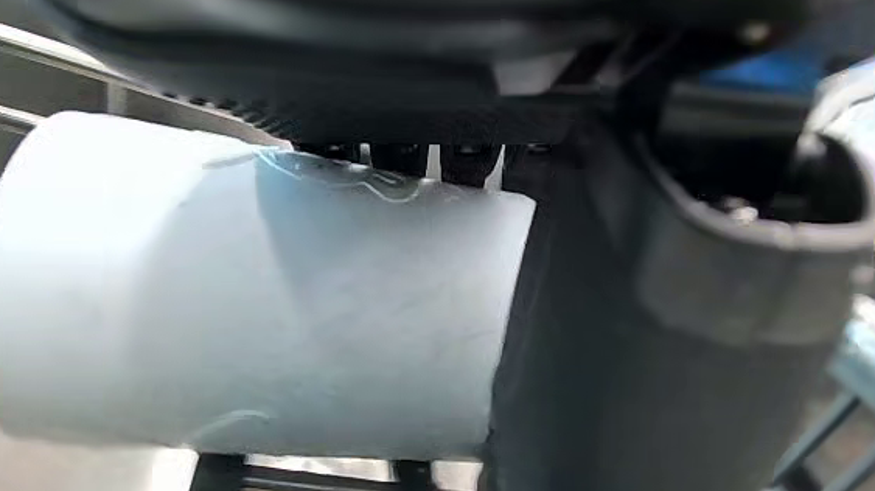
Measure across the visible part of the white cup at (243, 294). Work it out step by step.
Actual size ≈ 5.6 cm
Edge pixels: (214, 453), (270, 149)
Apparent size = √((270 - 214)² + (453 - 149)²) = 309 px
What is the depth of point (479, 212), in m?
0.088
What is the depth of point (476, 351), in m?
0.080
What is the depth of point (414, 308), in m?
0.078
